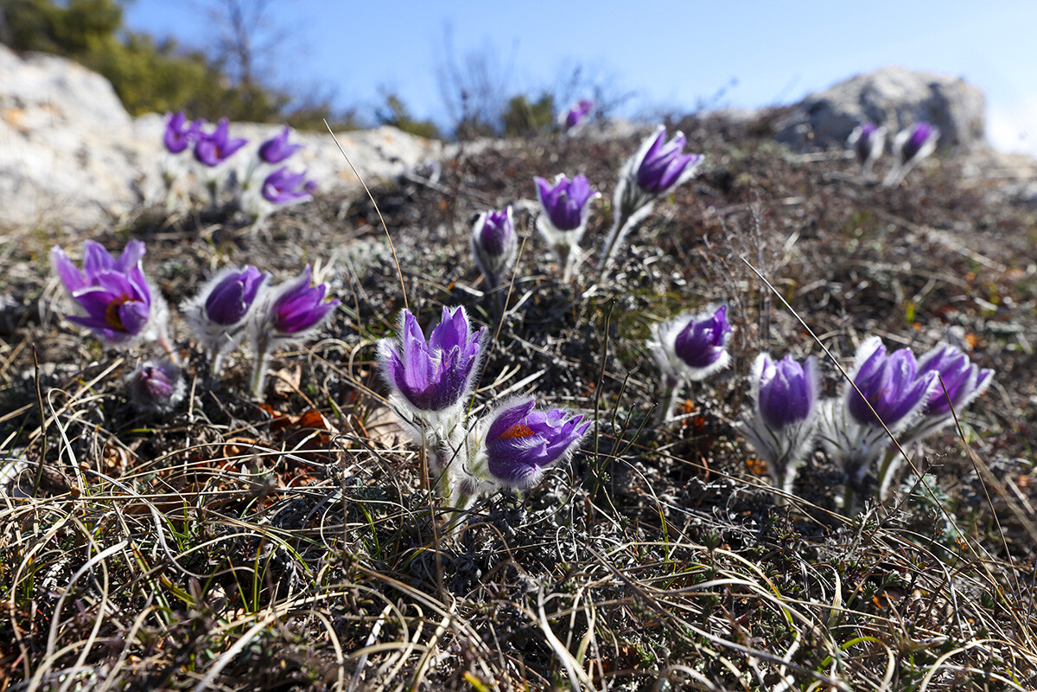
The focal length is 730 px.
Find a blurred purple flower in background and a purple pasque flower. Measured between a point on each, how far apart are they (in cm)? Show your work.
Blurred purple flower in background: pixel (646, 185), depth ≈ 53.2 cm
Purple pasque flower: pixel (886, 400), depth ≈ 40.2 cm
Difference across the image ≈ 18.4 cm
Depth difference = 53.2 − 40.2 = 13.0 cm
Distance = √(difference across the image² + depth difference²) = √(18.4² + 13.0²) = 22.5 cm
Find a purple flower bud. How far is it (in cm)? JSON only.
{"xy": [782, 414], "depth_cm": 40.3}
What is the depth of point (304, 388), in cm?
49.9
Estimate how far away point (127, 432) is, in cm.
43.2
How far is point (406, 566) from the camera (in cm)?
35.3
